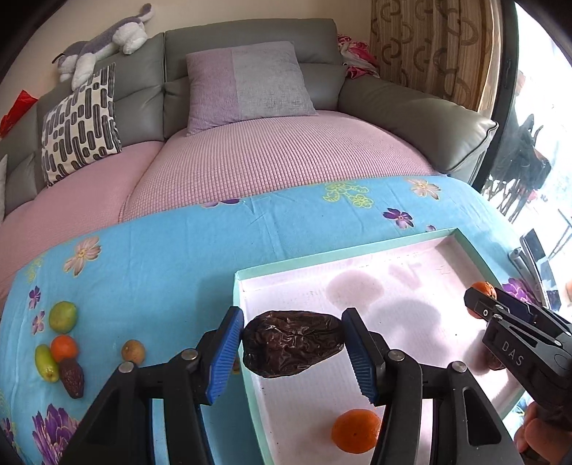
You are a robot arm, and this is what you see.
Operator: Can you tell if the date near (292, 342) is closer to the camera than point (470, 194)? Write 1 for yes and 0 for no.
Robot: 1
Operator: Report the depth value at point (429, 132). (Unit: centimeters) No need to be exact.
Robot: 49 cm
Operator: distance camera point (208, 84)
(Unit: centimeters) No need to be exact.
Robot: 57 cm
